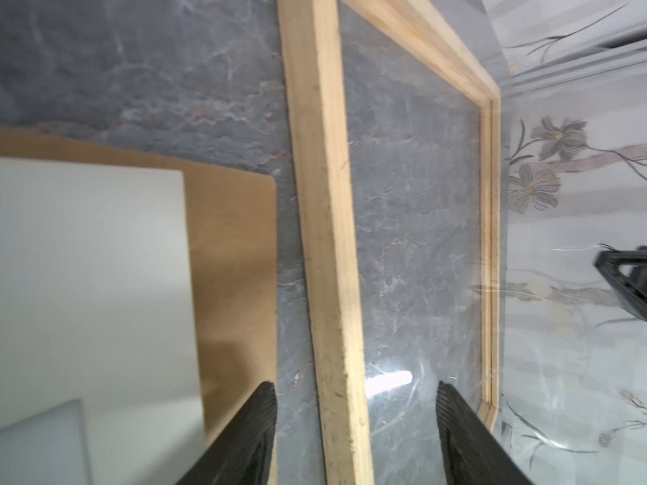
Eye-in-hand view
<question>By what amount is the brown backing panel at (x=230, y=251) deeper than point (x=69, y=208) (mm)? Format: JSON</question>
<answer>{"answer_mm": 28}</answer>
<question>Can you tell how far point (x=101, y=292) is from the camera (mm)? Format: JSON</question>
<answer>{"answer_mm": 77}</answer>
<question>Say the depth of point (x=278, y=169). Answer in mm. Format: JSON</question>
<answer>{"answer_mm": 115}</answer>
<question>Is the distance from the camera to point (x=488, y=133) smaller than the distance from the camera to point (x=411, y=82)? Format: JSON</question>
<answer>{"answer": false}</answer>
<question>how far is it the brown backing panel at (x=230, y=251) to point (x=529, y=24)
Answer in mm. Format: JSON</question>
<answer>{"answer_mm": 580}</answer>
<question>Point (x=382, y=224) or point (x=529, y=24): which one is farther away from the camera? Format: JSON</question>
<answer>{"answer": "point (x=529, y=24)"}</answer>
